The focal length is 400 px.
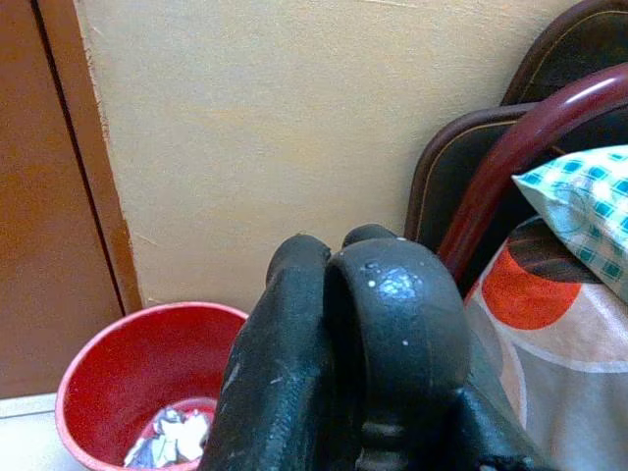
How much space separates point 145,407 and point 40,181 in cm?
43.8

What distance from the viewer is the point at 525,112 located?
49.0 centimetres

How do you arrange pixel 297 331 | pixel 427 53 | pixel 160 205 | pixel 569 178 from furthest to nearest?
pixel 160 205
pixel 427 53
pixel 569 178
pixel 297 331

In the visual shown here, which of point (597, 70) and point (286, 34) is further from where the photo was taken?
point (597, 70)

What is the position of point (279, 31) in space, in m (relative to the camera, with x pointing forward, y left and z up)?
(0.423, 0.038, 0.210)

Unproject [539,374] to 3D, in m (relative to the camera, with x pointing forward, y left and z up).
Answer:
(0.425, -0.240, -0.156)

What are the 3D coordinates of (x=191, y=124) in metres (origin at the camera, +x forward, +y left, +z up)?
(0.474, 0.147, 0.125)

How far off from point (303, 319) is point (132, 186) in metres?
0.52

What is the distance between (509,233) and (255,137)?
1.106ft

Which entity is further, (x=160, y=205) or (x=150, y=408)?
(x=150, y=408)

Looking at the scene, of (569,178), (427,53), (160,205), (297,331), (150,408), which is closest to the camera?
(297,331)

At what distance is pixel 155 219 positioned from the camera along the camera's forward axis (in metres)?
0.56

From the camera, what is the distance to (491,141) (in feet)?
1.63

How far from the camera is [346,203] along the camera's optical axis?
23.20 inches

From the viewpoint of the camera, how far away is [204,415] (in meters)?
0.74

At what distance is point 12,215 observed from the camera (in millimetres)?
518

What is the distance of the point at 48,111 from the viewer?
440 millimetres

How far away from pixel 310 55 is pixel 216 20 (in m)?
0.10

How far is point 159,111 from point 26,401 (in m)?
0.69

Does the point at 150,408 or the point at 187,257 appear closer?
the point at 187,257

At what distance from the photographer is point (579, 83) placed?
0.42 metres

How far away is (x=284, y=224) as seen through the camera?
0.60 metres

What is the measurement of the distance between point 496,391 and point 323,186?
0.51 m
